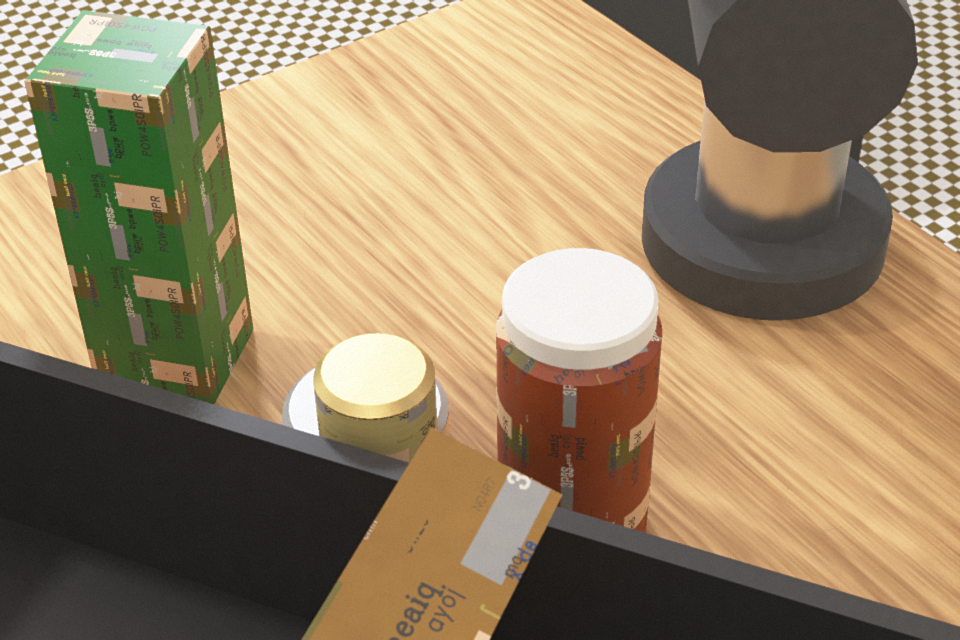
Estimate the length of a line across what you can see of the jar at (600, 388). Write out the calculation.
Actual span ≈ 7.1 cm
Opposite edges: (497, 381), (657, 393)
Span in pixels = √((657 - 497)² + (393 - 381)²) = 160 px
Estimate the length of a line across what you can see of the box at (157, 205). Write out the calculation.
Actual span ≈ 9.3 cm
Opposite edges: (57, 220), (234, 194)
Span in pixels = √((234 - 57)² + (220 - 194)²) = 179 px
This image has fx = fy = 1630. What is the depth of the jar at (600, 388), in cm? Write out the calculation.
Depth = focal length × actual span / span in pixels = 1630 × 7.1 / 160 = 72.3 cm
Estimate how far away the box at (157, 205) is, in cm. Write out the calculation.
Depth = focal length × actual span / span in pixels = 1630 × 9.3 / 179 = 84.7 cm
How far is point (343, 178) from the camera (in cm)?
103.4
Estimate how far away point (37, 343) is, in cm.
92.1
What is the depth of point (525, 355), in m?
0.708
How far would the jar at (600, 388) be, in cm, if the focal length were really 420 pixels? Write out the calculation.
Depth = focal length × actual span / span in pixels = 420 × 7.1 / 160 = 18.6 cm
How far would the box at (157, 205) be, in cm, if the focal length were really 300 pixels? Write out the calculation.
Depth = focal length × actual span / span in pixels = 300 × 9.3 / 179 = 15.6 cm
